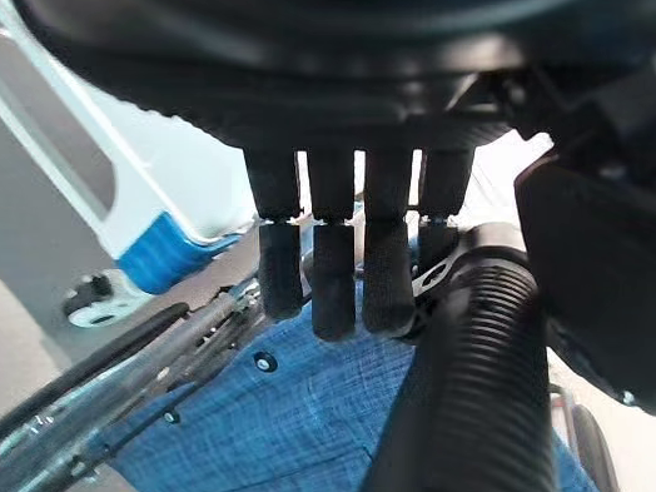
Which one is farther, camera-wise: the surface at (528, 422) or the surface at (386, 188)?
The surface at (386, 188)
From the surface at (224, 100), how far is the surface at (436, 277)?
8.2 cm
What's the z-distance of the surface at (525, 373) from the camera?
6.3 cm
Depth-wise, which is further back, the surface at (113, 70) or the surface at (436, 277)?
The surface at (436, 277)
The surface at (259, 58) is how far from the camera?
6.9 cm
Guess how far the surface at (224, 100) is from the lens.
7.9 cm
How far are the surface at (259, 58) and the surface at (386, 188) from each other?
7.0 cm
